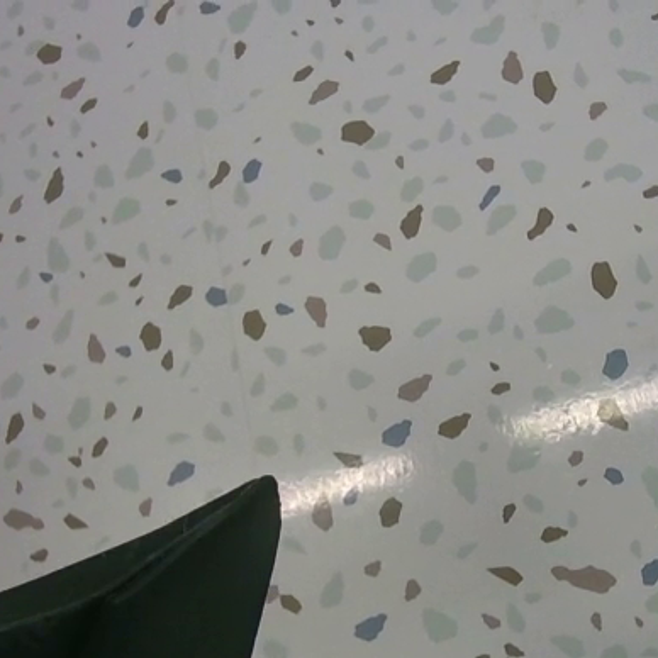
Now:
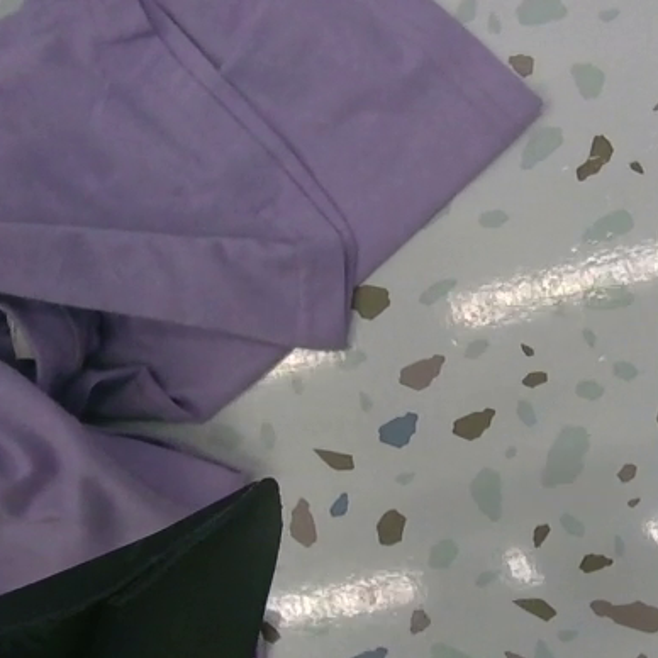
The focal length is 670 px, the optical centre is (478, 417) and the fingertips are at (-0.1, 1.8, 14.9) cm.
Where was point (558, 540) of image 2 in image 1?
[522, 516]
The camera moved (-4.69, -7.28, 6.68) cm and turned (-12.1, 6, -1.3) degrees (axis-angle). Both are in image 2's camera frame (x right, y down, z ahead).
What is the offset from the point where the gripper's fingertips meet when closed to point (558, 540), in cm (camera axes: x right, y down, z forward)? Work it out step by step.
Same point in image 1: (522, 516)
Lens distortion: small
With the camera's turn undone = (522, 516) rotated by (12.1, -6, 1.3) degrees = (451, 374)
Parallax in y = 374 - 540 = -166 px
Pixels from centre = 374 - 417 = -43 px
Depth = (focal length × move down - pixels from centre × move ahead) / parallax = (670 × (-7.28) - (-43) × 6.68) / (-166) = (-4877.6 - (-287.24)) / (-166) = -4590.36 / (-166) = 27.7 cm
Right of the camera = (x - centre x) × depth / focal length = (558 - 478) × 27.7 / 670 = 3.3 cm
Down from the camera = (y - centre y) × depth / focal length = (540 - 417) × 27.7 / 670 = 5.1 cm
From the fingertips = (right, down, depth) - fingertips = (3.3, 5.1, 27.7) - (-0.1, 1.8, 14.9) = (3.4, 3.3, 12.8) cm
Would closing now pinch that exact spot? no
